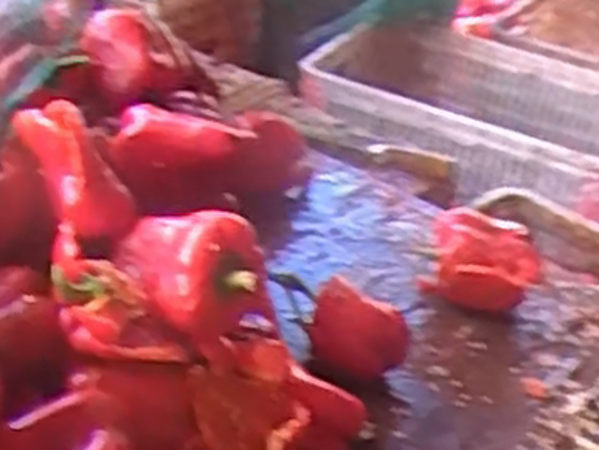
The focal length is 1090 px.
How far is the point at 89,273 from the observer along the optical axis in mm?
763

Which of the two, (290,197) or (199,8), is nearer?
(290,197)

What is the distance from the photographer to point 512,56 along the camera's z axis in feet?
6.133

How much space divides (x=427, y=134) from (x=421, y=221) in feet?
1.664

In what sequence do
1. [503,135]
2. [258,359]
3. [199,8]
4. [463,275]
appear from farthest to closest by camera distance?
[199,8]
[503,135]
[463,275]
[258,359]

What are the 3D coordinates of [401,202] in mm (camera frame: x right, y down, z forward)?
(114, -25, 1231)

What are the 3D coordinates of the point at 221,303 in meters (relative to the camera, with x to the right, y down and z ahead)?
(-0.055, 0.055, 0.771)

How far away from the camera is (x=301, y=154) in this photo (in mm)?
1279

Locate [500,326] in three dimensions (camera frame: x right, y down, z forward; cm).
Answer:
(18.9, 9.6, 103.8)

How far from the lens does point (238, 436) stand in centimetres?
78.1

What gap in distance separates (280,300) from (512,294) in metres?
0.226

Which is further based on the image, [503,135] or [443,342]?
[503,135]

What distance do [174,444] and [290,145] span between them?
0.612m

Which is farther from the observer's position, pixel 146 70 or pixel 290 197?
pixel 290 197

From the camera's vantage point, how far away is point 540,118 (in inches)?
77.52

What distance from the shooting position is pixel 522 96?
1.937 m

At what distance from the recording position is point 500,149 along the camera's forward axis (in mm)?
1616

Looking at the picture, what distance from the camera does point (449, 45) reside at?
1.986 metres

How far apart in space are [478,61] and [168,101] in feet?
3.312

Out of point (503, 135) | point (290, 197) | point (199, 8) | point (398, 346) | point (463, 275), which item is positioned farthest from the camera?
point (199, 8)

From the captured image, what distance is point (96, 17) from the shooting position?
99.9 centimetres

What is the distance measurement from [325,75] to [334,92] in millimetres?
30

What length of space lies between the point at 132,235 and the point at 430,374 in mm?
310
